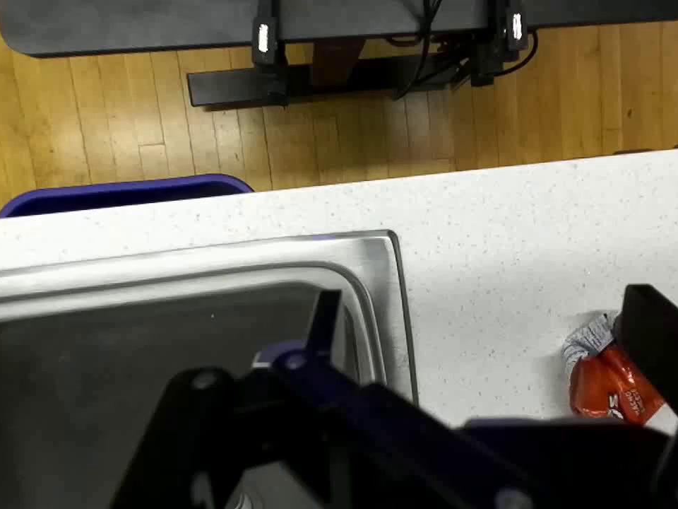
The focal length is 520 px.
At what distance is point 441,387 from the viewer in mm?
468

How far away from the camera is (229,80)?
1.223 metres

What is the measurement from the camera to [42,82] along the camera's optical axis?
1.247 meters

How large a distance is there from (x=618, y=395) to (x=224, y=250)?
0.358 m

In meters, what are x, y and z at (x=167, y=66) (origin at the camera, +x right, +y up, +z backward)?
(-0.404, 0.444, -1.257)

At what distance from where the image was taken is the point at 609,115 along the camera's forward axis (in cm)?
134.4

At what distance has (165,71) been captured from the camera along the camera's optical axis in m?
1.259

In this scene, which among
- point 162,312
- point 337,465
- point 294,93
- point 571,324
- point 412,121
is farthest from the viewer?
point 412,121

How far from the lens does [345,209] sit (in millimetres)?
441

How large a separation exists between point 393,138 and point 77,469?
990mm

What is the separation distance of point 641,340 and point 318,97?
1190mm

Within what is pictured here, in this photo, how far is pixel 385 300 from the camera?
45.2 cm

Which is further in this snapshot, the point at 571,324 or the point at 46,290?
the point at 571,324

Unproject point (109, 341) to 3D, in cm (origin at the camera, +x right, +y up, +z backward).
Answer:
(-24.2, -9.2, -57.4)

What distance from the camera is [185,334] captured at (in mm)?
577

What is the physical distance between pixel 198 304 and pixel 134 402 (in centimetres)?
13.2

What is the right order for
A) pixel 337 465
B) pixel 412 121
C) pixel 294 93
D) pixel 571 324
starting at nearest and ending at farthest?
pixel 337 465
pixel 571 324
pixel 294 93
pixel 412 121

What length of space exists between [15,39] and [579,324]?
54.6cm

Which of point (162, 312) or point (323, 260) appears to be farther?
point (162, 312)

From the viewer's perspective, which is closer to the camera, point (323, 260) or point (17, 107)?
point (323, 260)

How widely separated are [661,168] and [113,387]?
23.55 inches

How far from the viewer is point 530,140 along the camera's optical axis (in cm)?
133.6

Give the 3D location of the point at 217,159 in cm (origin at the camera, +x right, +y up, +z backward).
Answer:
(-29.4, 23.3, -129.3)
